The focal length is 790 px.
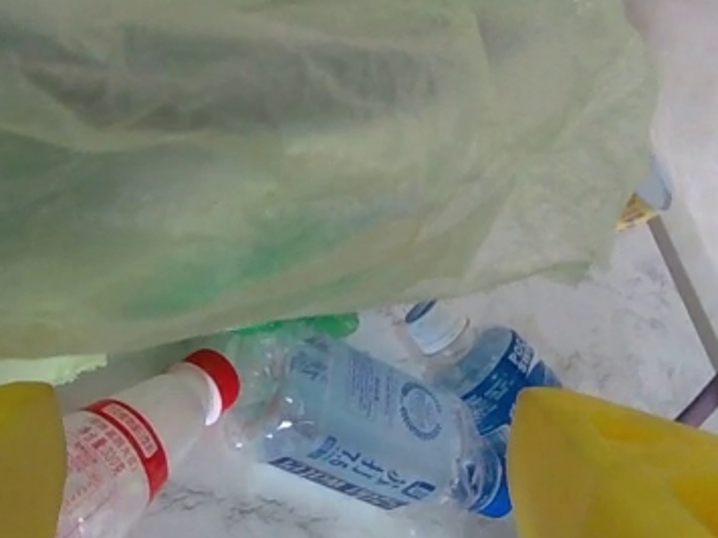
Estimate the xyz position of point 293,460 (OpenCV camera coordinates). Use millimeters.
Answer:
(-31, 87, 370)

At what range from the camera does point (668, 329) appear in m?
0.72

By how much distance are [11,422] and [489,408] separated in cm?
38.2

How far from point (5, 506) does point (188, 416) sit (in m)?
0.26

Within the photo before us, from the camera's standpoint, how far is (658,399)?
25.79 inches

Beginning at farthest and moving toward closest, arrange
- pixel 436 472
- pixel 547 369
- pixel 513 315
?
1. pixel 513 315
2. pixel 547 369
3. pixel 436 472

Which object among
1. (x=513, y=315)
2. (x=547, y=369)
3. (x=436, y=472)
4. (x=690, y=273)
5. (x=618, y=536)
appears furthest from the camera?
(x=690, y=273)

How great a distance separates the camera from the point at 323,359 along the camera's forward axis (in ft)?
1.21

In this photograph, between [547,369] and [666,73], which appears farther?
[666,73]

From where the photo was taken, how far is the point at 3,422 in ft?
0.26

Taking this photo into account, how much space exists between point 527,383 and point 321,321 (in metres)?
0.12

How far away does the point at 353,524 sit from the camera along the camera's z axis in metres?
0.41

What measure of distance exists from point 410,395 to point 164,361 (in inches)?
4.64

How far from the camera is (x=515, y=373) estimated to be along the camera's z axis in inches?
17.48

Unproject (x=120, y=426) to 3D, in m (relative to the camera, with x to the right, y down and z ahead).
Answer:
(-0.090, 0.059, 0.298)

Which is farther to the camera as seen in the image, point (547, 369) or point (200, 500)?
point (547, 369)

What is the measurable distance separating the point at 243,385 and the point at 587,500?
0.31 meters

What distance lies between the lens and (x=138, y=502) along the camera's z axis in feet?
0.98

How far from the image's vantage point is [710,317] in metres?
0.81

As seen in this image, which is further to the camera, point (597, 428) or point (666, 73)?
point (666, 73)

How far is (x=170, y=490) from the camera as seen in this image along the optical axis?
0.35 meters

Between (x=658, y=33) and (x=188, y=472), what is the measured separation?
27.20 inches

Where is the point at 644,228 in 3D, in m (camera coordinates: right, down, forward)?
(0.265, -0.040, 0.768)
